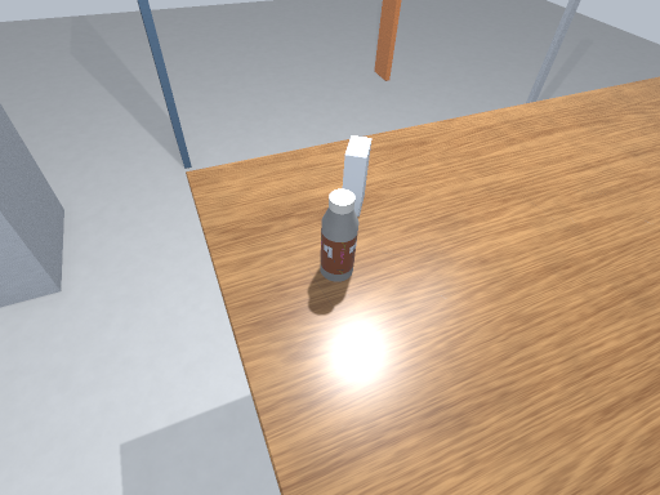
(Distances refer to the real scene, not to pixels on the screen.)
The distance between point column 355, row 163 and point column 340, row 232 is 134 mm.
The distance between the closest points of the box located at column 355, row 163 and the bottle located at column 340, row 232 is 90 mm.
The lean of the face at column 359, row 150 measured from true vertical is 88 degrees.
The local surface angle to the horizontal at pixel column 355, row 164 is 90 degrees.
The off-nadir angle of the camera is 43 degrees.
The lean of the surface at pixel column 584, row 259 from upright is 90 degrees.
